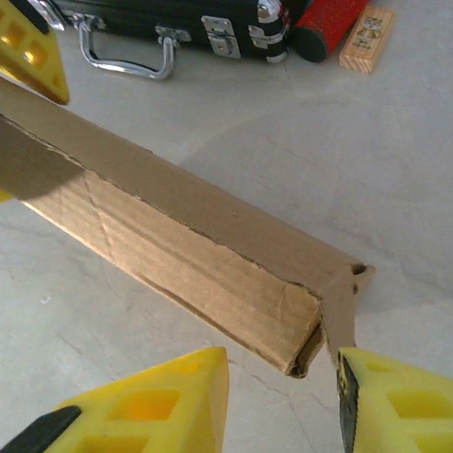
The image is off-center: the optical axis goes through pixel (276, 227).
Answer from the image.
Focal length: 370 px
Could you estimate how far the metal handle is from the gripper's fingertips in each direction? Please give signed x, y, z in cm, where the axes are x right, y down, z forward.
(-15.0, -19.1, 26.1)

